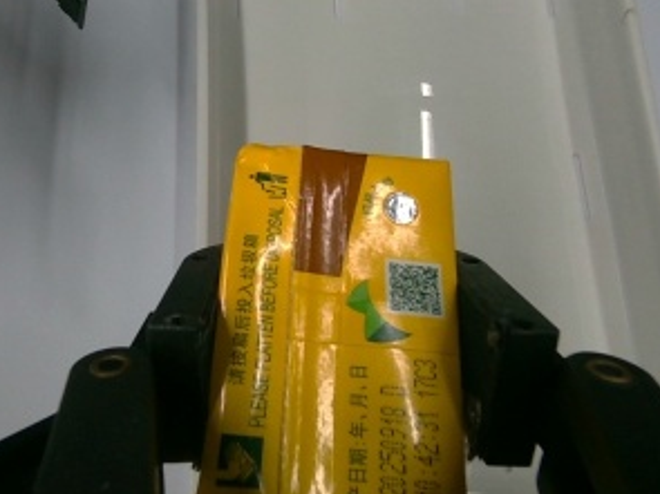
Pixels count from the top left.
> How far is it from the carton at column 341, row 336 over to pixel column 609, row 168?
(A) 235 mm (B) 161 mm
A
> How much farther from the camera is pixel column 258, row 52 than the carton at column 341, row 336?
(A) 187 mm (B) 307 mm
A
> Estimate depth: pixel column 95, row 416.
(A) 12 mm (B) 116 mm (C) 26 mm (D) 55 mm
D
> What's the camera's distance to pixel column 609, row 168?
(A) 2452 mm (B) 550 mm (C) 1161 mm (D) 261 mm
D
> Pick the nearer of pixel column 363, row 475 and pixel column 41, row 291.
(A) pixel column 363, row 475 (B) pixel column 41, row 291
A
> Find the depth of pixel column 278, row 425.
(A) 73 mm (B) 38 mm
A
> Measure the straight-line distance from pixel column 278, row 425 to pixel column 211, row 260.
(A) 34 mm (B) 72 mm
A
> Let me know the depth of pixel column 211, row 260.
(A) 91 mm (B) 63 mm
A
